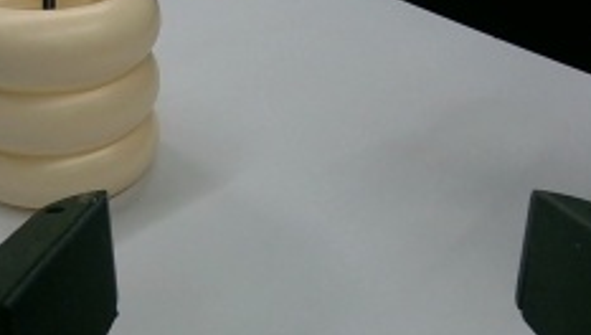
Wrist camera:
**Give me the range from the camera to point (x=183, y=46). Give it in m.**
0.42 meters

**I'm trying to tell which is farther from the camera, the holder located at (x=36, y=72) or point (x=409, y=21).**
Point (x=409, y=21)

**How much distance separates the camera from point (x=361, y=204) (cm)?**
31 centimeters

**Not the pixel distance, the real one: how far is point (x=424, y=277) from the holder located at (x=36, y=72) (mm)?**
196 millimeters

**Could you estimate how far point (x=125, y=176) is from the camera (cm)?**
27 centimeters

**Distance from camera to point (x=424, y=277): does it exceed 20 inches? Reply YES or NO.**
NO

